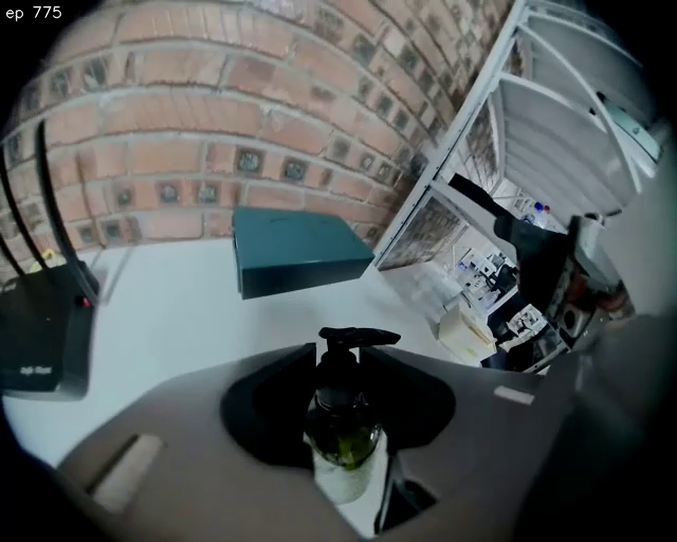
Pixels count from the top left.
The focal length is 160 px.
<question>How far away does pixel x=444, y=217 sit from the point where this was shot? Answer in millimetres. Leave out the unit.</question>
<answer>753</answer>
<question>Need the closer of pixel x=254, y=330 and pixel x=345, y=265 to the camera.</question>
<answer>pixel x=254, y=330</answer>
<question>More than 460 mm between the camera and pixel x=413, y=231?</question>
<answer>Yes</answer>
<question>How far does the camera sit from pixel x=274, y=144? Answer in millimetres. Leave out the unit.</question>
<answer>202</answer>
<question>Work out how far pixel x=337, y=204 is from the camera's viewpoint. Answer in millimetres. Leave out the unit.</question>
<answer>361</answer>
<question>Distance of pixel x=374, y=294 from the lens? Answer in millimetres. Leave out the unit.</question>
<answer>335</answer>
